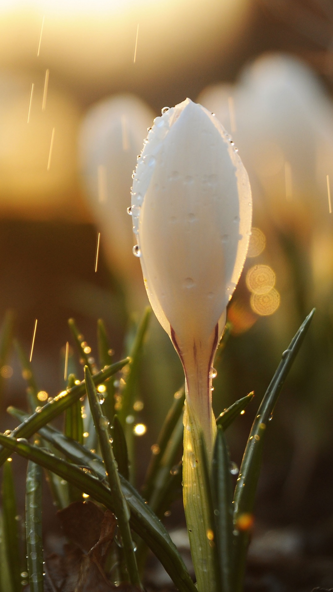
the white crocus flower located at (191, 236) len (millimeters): 52
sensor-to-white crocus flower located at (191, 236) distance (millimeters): 105
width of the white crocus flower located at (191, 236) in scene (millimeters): 17
